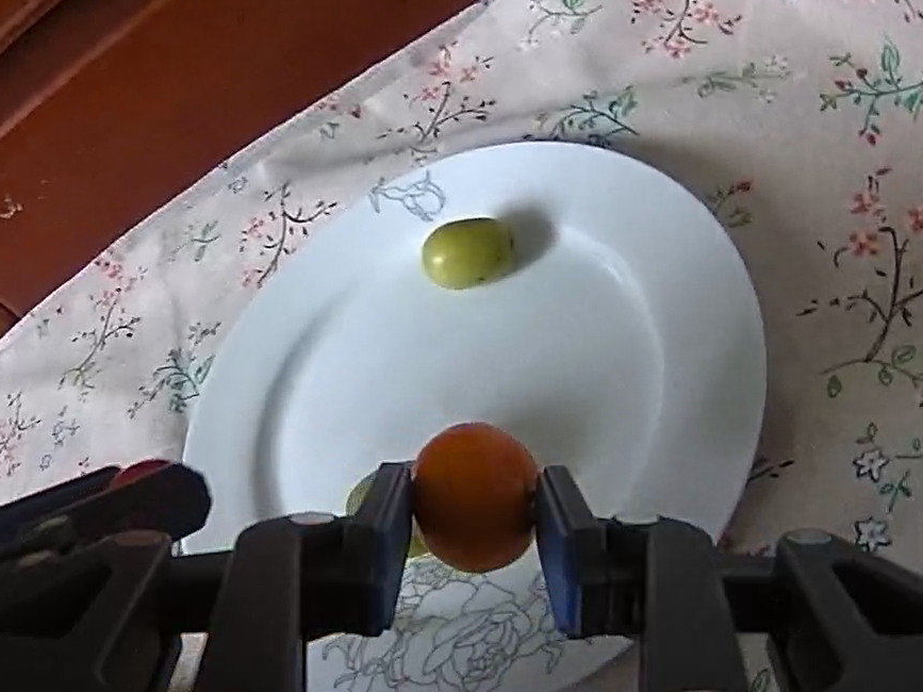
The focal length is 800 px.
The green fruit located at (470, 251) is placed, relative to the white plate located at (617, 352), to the left in this shot.
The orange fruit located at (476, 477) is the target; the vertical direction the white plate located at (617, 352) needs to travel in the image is down.
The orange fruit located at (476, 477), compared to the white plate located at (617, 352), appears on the left side in the image.
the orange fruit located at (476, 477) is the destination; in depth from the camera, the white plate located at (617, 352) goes closer
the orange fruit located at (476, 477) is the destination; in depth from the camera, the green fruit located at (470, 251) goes closer
